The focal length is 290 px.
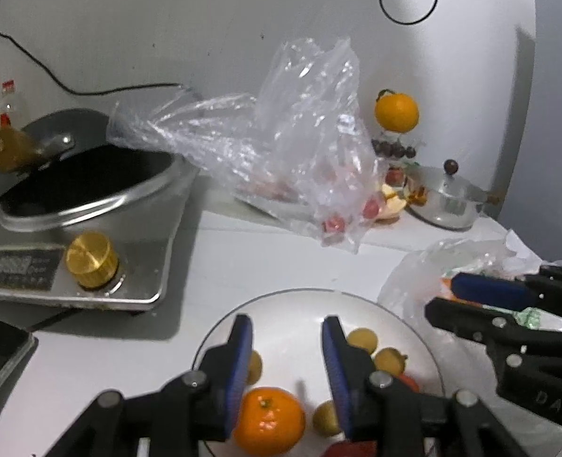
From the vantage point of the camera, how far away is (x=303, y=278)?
0.307 metres

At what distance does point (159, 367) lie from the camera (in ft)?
0.638

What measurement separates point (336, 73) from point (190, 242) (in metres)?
0.290

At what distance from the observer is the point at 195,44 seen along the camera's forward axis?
487 mm

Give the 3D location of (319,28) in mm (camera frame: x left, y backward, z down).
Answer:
(-82, -516, -441)

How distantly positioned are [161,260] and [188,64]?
486 millimetres

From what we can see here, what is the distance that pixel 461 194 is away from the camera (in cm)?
46.3

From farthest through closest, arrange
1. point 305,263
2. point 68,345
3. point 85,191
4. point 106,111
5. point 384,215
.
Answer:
point 106,111 > point 384,215 > point 305,263 > point 85,191 > point 68,345

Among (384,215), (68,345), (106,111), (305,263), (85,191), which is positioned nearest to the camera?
(68,345)

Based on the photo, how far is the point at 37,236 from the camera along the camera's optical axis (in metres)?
0.204

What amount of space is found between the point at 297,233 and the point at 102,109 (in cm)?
49.1

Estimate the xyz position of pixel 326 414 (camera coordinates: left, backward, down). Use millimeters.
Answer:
(-28, -145, 111)

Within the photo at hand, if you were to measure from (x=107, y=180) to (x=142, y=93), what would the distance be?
0.335m

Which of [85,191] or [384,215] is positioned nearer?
[85,191]

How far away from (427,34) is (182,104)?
2.045 ft

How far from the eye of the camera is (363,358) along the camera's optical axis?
84 mm

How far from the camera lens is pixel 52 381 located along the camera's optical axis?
6.22 inches

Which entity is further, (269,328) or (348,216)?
(348,216)

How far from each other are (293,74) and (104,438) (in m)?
0.331

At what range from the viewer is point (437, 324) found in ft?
0.447

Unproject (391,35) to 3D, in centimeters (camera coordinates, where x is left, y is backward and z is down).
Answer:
(-26.0, -54.2, -47.0)

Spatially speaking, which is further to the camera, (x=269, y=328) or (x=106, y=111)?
(x=106, y=111)

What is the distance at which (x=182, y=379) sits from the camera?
0.236 ft
